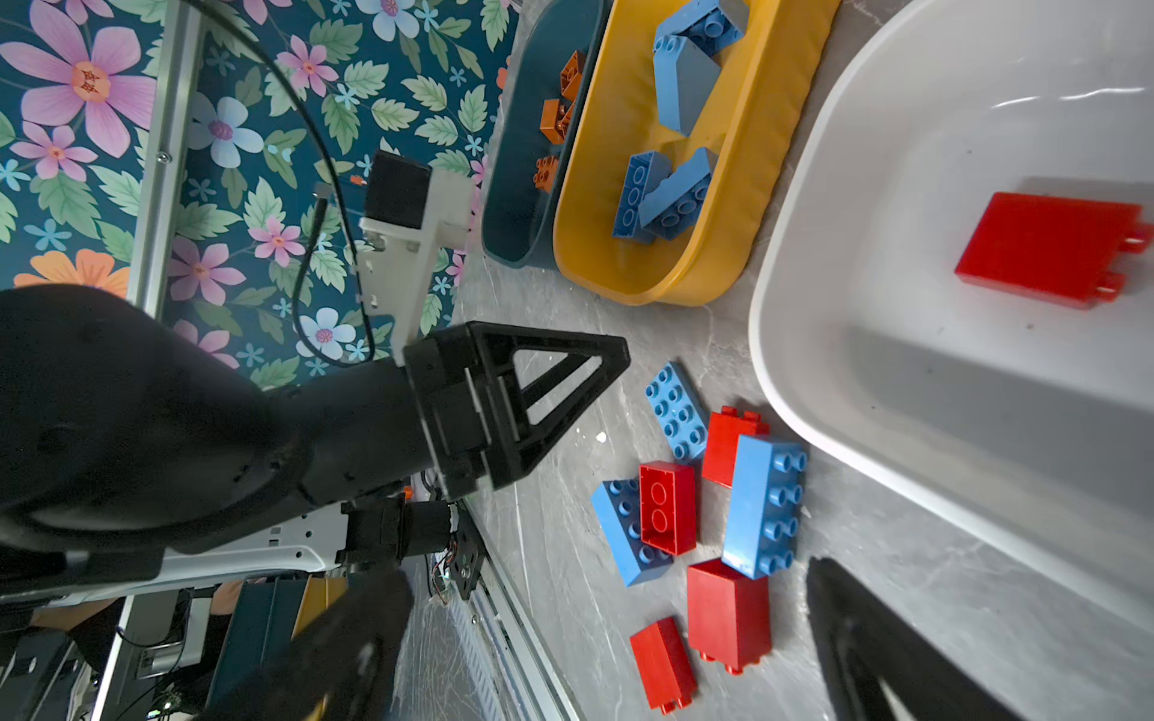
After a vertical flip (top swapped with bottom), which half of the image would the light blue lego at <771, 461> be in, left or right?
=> right
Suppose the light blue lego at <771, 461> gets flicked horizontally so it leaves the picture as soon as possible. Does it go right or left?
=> right
